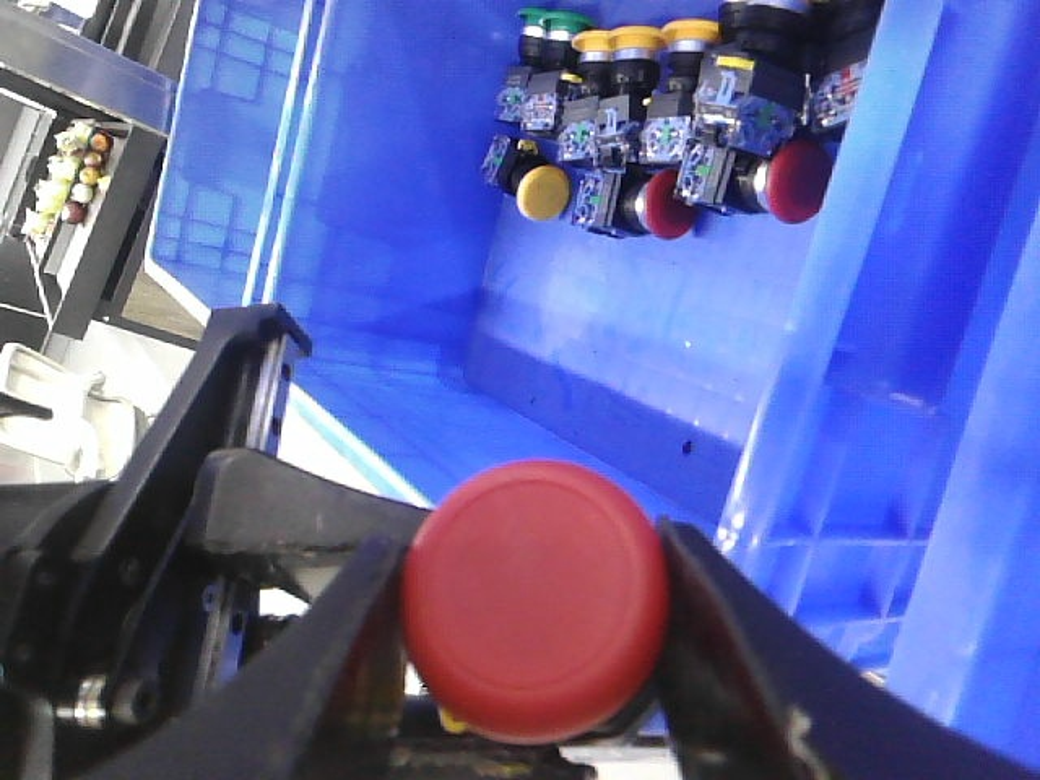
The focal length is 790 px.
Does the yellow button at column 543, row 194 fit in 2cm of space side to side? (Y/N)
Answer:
N
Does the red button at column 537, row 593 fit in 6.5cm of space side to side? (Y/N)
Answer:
Y
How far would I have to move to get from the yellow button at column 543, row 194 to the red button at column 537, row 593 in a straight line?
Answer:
46.3cm
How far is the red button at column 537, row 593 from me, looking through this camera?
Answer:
9.8cm
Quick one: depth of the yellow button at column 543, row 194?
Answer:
53.7cm
